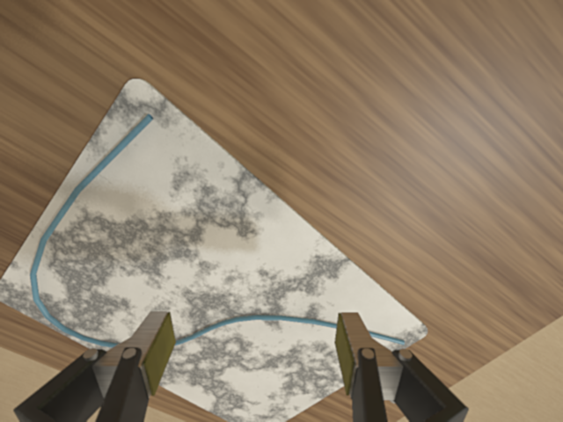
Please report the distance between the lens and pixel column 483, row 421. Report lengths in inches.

74.3

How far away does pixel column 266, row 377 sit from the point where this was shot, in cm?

26.8

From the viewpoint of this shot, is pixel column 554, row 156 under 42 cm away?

Yes.

